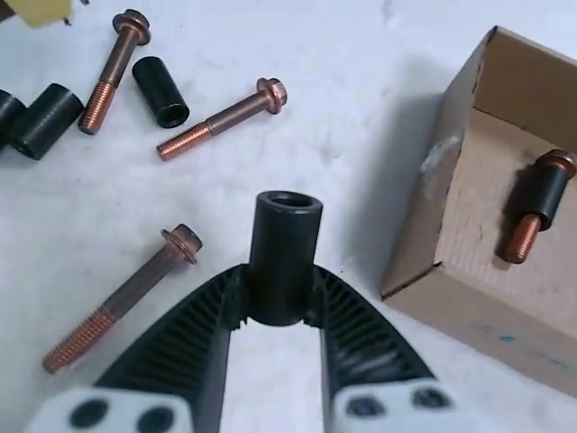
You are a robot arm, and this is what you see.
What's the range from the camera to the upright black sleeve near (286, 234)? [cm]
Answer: 10.5
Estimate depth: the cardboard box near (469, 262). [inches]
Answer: 8.1
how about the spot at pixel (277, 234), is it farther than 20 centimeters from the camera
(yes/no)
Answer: No
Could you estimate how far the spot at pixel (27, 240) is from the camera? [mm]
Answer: 175
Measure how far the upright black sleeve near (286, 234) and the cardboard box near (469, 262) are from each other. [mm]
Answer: 135
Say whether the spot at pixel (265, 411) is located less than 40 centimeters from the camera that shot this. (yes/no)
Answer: Yes
